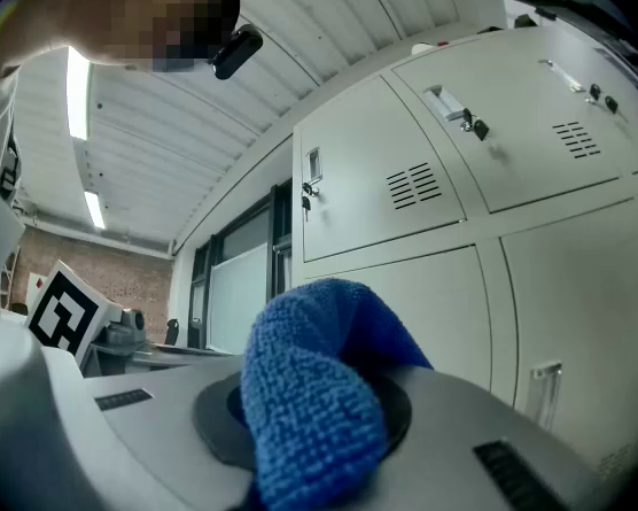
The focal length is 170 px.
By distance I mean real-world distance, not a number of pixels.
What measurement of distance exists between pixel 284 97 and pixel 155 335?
4.762 metres

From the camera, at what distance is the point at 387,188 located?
0.824 feet

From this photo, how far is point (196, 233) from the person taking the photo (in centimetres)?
265.6

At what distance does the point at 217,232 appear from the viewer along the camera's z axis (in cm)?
267.4

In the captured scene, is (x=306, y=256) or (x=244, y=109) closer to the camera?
(x=306, y=256)

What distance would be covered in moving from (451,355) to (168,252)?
4820 mm

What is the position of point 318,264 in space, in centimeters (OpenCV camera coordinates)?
(-0.1, 1.6, 29.9)

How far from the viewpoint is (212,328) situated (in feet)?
7.346

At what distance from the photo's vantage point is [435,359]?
0.165 m

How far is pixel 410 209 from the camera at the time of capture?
8.84 inches

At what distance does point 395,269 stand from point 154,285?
15.350 feet

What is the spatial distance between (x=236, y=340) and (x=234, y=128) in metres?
2.301

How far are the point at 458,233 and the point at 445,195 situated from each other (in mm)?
54

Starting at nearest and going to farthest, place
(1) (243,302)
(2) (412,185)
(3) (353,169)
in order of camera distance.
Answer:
(2) (412,185), (3) (353,169), (1) (243,302)

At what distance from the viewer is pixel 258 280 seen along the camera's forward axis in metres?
1.709

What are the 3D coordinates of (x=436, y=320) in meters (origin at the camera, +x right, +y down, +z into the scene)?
(0.139, 0.076, 0.177)

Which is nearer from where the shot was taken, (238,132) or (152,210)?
(238,132)

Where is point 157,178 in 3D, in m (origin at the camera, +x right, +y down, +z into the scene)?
(-2.124, -1.033, 1.648)

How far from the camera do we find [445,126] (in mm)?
205

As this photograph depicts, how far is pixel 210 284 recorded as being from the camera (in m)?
2.524

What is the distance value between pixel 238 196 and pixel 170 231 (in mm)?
2296

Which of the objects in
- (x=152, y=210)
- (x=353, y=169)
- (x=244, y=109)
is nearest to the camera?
(x=353, y=169)

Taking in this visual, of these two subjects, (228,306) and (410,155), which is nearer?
(410,155)
